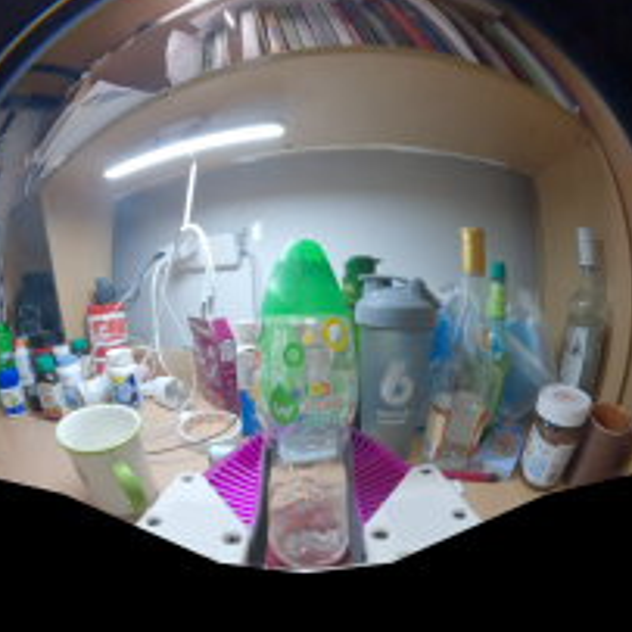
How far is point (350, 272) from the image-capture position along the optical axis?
0.366 m

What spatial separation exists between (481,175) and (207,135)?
56.0 centimetres

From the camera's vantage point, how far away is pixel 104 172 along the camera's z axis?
33.2 cm

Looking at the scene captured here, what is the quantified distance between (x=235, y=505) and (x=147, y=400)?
1.555 feet

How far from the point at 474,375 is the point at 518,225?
0.468m

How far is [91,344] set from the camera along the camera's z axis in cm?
44.0

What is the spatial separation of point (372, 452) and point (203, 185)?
69.3 centimetres

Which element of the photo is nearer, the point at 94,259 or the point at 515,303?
the point at 515,303

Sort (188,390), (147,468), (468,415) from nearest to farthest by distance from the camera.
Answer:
(147,468)
(468,415)
(188,390)

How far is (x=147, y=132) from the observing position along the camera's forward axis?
0.257 metres

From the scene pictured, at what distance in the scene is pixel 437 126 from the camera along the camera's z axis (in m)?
0.289

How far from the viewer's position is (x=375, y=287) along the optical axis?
0.291 m

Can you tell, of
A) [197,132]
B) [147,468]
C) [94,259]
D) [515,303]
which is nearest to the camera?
[147,468]

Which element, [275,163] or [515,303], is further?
[275,163]

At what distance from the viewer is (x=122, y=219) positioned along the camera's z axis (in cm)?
64.2

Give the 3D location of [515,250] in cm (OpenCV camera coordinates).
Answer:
(45.8, -15.4, 48.4)

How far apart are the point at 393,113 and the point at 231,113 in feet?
0.697

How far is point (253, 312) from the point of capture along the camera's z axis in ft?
2.000

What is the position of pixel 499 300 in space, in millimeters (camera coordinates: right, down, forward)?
(237, -22, 292)

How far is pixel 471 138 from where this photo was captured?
0.300 meters

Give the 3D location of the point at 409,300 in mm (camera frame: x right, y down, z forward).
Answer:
(92, -16, 258)

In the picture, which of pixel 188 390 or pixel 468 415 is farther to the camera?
pixel 188 390

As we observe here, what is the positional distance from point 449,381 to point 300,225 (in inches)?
17.42
